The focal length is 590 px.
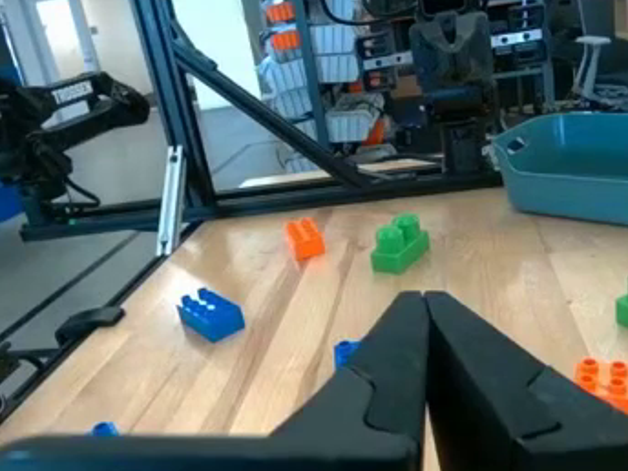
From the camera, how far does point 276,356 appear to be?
45.3 cm

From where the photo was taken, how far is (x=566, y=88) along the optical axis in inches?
155.81

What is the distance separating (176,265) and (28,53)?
15.205 feet

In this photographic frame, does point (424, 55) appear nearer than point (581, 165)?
Yes

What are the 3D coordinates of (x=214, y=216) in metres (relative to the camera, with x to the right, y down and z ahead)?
(-0.133, -0.027, 0.816)

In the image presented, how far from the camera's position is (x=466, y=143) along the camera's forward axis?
71.2 cm

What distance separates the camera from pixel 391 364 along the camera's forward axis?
74 mm

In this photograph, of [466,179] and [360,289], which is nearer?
[360,289]

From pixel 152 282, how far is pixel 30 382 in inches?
7.06

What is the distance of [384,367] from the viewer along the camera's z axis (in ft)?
0.240

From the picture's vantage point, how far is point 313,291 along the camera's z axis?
54.5cm

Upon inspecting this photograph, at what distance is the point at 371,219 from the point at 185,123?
0.278m

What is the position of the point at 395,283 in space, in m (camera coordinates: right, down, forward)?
(0.073, 0.043, 0.524)

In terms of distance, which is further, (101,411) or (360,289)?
(360,289)

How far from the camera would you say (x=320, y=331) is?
475 mm

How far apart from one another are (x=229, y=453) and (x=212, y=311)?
472 millimetres

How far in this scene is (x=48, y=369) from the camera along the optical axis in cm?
50.5

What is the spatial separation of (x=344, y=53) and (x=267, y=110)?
2236 mm

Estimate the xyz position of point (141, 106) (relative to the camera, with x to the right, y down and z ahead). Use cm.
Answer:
(-24.3, -18.4, 85.5)

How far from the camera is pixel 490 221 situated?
0.614 meters

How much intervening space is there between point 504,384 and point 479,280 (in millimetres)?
448

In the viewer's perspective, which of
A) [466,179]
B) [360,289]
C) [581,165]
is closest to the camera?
[360,289]

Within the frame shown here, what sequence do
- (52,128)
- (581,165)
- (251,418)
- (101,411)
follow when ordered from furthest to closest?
(52,128) > (581,165) > (101,411) > (251,418)
